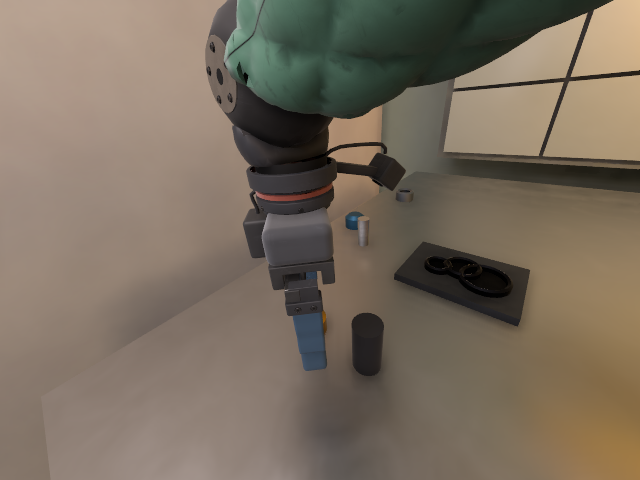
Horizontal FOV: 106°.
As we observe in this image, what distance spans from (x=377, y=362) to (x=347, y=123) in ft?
3.273

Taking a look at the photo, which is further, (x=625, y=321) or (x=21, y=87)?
(x=21, y=87)

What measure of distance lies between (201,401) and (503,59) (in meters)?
1.062

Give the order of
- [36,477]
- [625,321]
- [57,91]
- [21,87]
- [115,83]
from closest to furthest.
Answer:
[625,321], [21,87], [57,91], [115,83], [36,477]

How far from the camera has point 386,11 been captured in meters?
0.068

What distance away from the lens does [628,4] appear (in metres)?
0.549

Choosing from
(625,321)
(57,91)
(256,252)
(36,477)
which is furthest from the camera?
(36,477)

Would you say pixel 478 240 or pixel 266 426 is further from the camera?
pixel 478 240

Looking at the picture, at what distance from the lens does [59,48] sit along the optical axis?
0.406 meters

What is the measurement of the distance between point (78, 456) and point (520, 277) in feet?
1.780

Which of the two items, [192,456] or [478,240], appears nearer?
[192,456]

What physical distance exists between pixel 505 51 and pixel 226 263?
779 mm

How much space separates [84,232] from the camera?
1.610ft

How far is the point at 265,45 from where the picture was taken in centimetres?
10.5

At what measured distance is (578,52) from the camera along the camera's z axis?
632mm

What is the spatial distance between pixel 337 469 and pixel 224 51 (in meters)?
0.296

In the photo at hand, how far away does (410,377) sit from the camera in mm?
253

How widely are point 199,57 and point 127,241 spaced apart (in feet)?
1.484

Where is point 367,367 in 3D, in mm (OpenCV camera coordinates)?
(49, 131, 251)

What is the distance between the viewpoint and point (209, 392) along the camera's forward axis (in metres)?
0.257

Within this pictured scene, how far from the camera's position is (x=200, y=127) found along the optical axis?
0.602m

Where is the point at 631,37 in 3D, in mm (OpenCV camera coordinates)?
(721, -469, 564)

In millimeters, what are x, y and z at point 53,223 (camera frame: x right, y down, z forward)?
(-498, -31, 455)
